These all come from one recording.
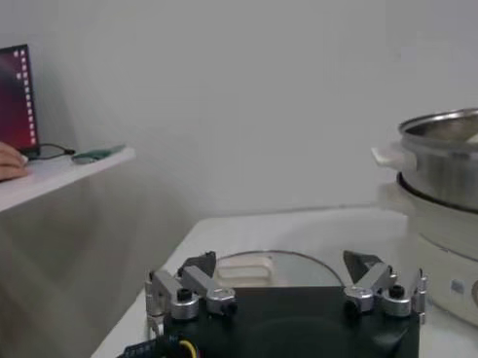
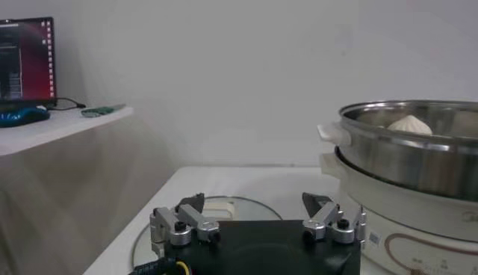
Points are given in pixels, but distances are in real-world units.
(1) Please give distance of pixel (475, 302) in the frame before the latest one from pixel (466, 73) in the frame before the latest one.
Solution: ~497 mm
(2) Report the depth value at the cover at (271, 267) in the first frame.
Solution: ~442 mm
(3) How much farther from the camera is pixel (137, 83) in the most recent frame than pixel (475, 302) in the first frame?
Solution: 427 mm
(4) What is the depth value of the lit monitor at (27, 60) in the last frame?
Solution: ~695 mm
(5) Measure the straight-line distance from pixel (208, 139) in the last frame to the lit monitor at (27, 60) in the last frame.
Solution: ~562 mm
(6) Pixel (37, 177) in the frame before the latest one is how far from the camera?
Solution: ~512 mm
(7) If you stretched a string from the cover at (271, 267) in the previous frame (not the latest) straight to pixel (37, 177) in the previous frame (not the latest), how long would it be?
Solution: ~381 mm
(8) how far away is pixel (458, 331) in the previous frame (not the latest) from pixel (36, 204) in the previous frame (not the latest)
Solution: ~1002 mm
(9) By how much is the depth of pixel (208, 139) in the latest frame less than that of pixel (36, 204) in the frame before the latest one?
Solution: 154 mm
